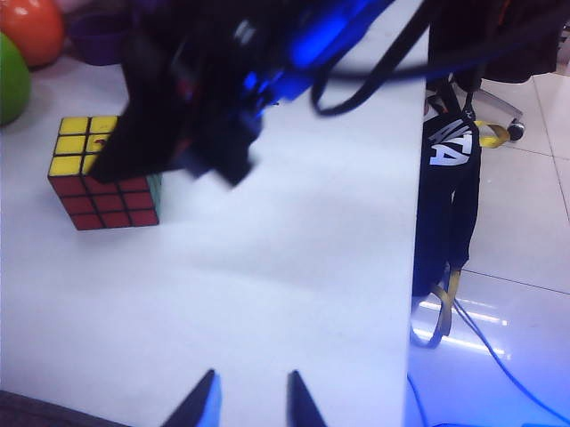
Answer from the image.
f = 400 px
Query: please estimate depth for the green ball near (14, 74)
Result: 328 mm
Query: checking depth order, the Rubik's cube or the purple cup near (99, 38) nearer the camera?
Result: the Rubik's cube
